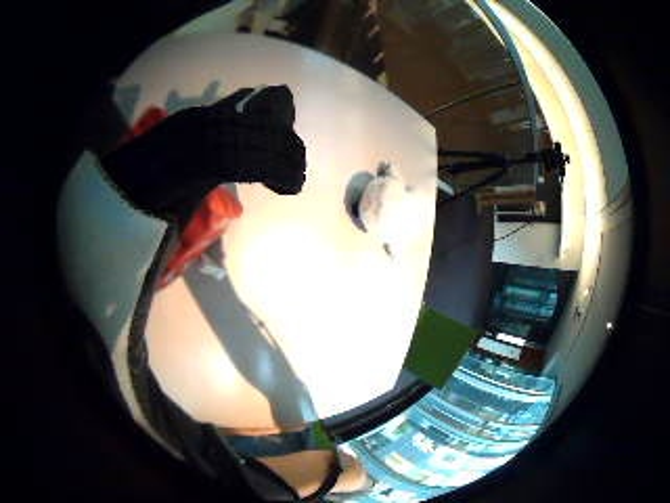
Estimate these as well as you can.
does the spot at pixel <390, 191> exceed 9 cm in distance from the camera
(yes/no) yes
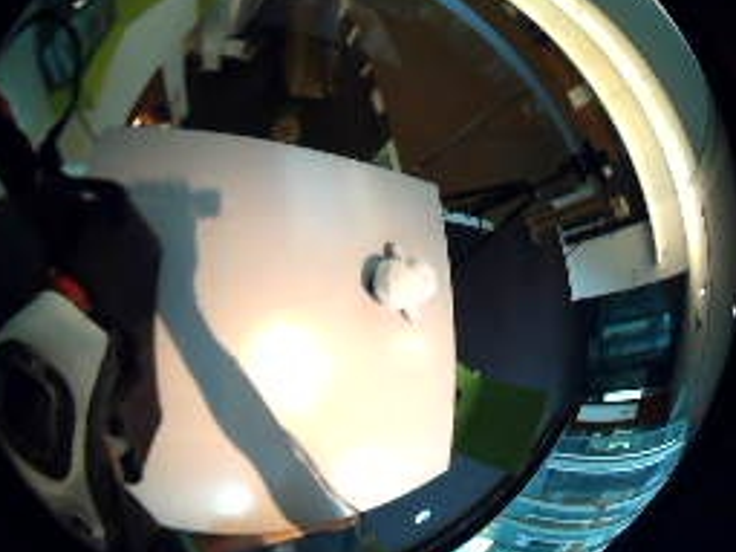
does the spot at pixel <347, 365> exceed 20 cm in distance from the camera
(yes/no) yes
